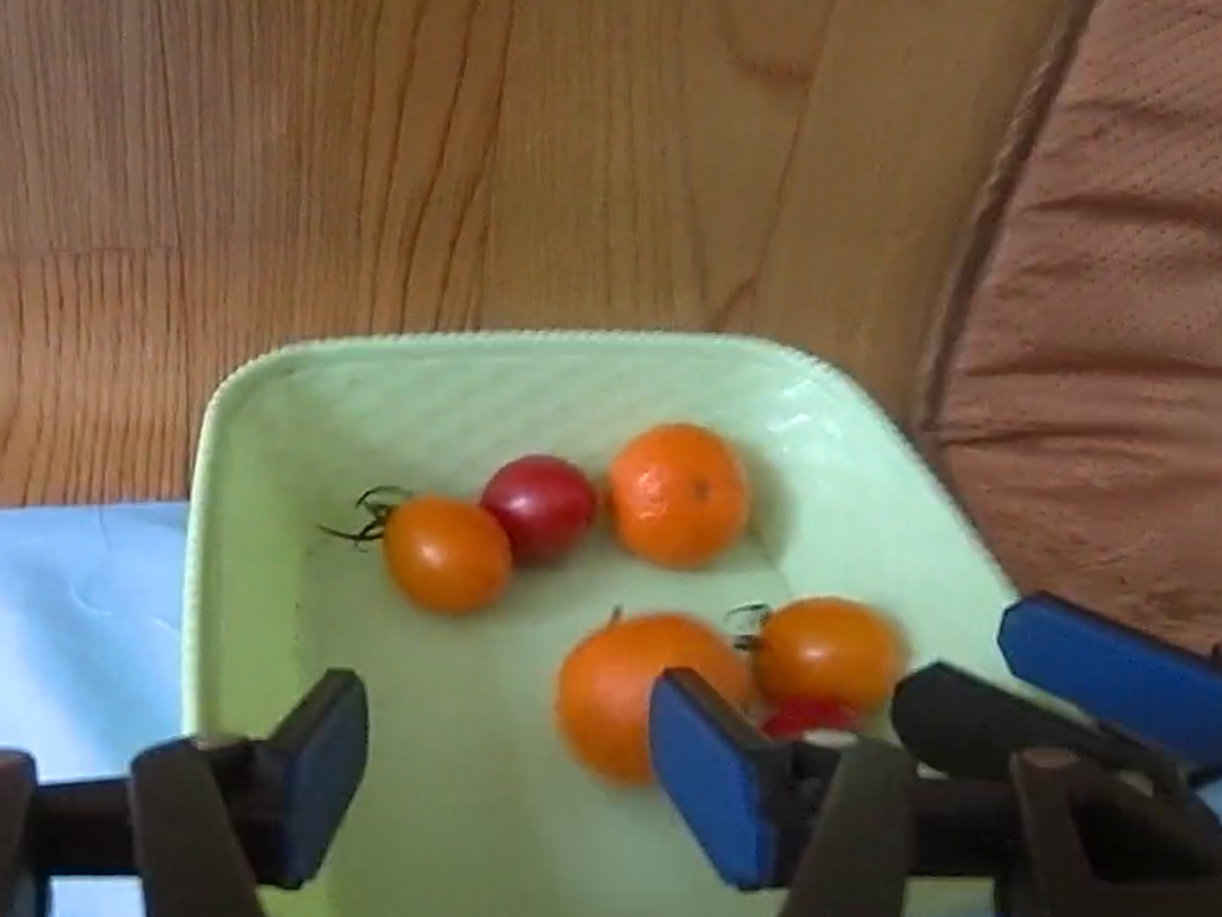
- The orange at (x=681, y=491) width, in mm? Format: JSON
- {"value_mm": 36}
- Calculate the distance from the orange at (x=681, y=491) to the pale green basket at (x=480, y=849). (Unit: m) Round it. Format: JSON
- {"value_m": 0.10}
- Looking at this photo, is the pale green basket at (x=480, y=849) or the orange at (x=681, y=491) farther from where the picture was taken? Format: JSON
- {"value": "orange"}
